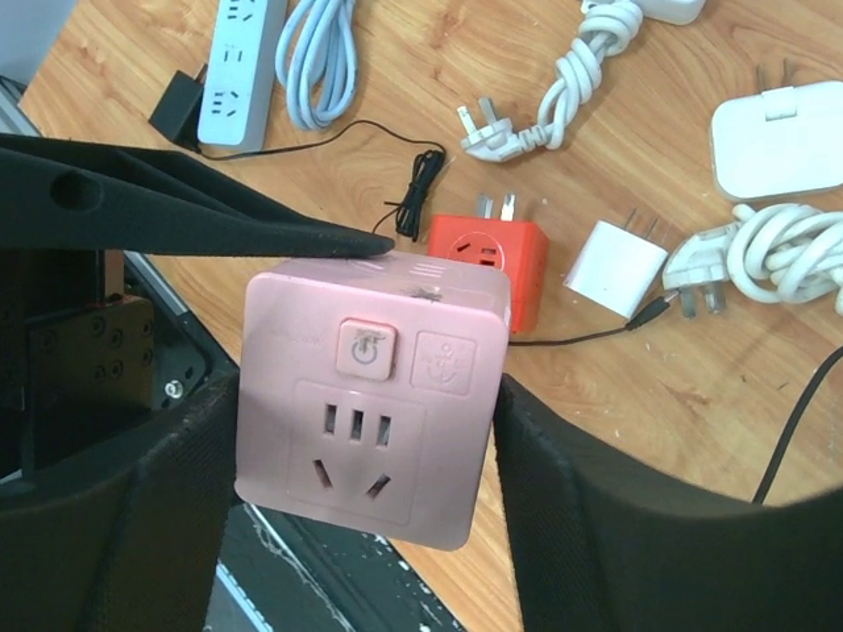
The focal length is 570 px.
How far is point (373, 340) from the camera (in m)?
0.119
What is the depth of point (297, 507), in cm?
13.2
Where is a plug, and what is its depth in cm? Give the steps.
Pixel: (374, 345)
Edge pixels: (240, 371), (492, 412)
Span in pixels = √((492 - 240)² + (412 - 371)²) = 255 px
Actual span ≈ 5.7 cm
Distance from the camera = focal length × actual span / span in pixels = 570 × 5.7 / 255 = 12.7 cm
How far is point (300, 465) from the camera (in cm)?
13.0
